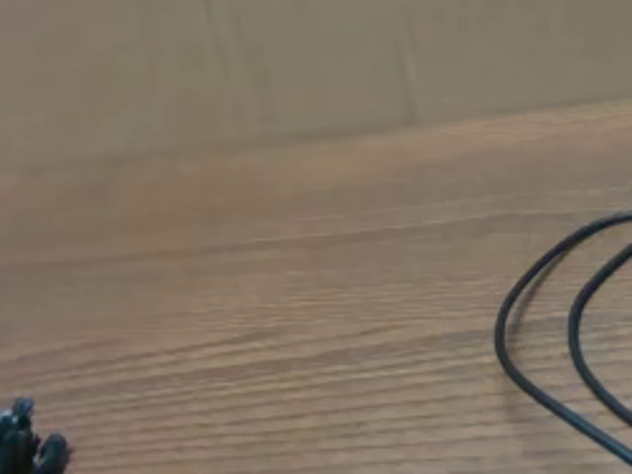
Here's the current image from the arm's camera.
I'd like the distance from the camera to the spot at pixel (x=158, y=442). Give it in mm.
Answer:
411 mm
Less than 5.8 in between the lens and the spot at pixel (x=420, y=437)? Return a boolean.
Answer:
false
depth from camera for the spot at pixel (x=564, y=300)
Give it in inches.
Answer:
16.1 in
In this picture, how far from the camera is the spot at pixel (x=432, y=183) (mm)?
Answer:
556 mm
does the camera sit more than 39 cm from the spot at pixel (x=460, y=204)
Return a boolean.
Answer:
true
